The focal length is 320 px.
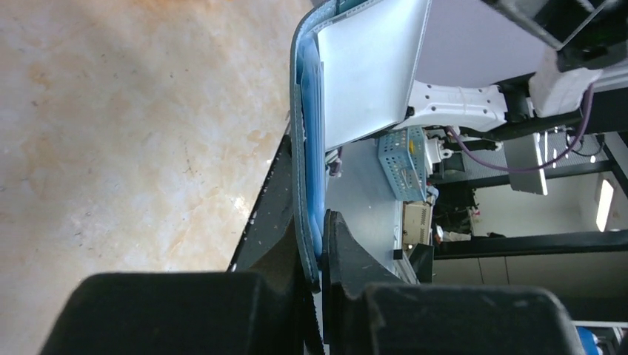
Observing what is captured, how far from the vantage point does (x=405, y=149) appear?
809mm

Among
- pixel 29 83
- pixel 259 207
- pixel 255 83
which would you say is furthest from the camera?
pixel 255 83

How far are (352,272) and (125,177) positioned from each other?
215mm

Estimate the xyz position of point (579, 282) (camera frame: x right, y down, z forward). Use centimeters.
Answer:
(293.1, 118.0, 356.1)

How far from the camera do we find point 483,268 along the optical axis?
3955 millimetres

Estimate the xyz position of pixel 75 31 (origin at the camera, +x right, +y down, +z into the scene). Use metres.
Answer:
(-0.167, -0.100, 0.217)

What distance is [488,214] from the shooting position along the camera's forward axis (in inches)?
163.09

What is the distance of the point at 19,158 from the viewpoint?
0.179m

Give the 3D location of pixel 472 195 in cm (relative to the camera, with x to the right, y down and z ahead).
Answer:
(194.3, 23.0, 405.2)

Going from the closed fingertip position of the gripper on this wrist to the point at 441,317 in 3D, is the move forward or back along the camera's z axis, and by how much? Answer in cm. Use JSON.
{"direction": "back", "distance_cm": 11.2}

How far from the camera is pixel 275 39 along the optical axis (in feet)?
1.544

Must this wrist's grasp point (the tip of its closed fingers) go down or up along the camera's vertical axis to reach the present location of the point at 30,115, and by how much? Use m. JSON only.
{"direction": "up", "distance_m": 0.056}

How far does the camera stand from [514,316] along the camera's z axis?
0.032 metres

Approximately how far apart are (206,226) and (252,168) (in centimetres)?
9.8

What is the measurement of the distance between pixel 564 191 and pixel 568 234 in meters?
0.541

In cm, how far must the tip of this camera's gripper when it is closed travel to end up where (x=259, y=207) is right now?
23.2

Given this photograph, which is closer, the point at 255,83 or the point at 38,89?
the point at 38,89

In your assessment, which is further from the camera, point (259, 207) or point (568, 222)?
point (568, 222)

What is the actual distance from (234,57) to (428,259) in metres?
2.846

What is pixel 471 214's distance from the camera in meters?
4.064

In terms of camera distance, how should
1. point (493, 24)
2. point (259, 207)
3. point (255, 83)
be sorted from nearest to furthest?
point (259, 207) → point (255, 83) → point (493, 24)

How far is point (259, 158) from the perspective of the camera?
38.8 cm

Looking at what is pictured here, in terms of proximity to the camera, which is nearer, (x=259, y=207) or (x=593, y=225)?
(x=259, y=207)

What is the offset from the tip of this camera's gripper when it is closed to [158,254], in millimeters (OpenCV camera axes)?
(-125, 40, 98)

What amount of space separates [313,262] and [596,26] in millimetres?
352

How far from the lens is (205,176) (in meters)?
0.305

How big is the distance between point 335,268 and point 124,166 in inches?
8.40
